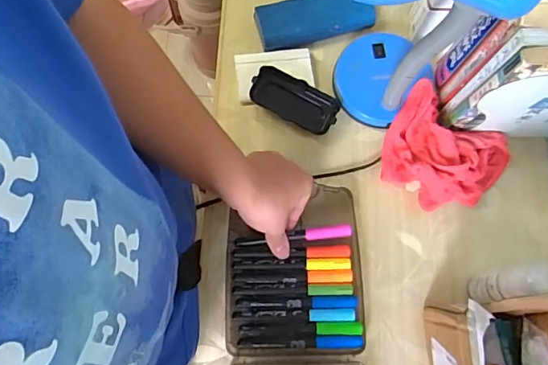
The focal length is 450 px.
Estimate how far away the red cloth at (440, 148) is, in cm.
53.3
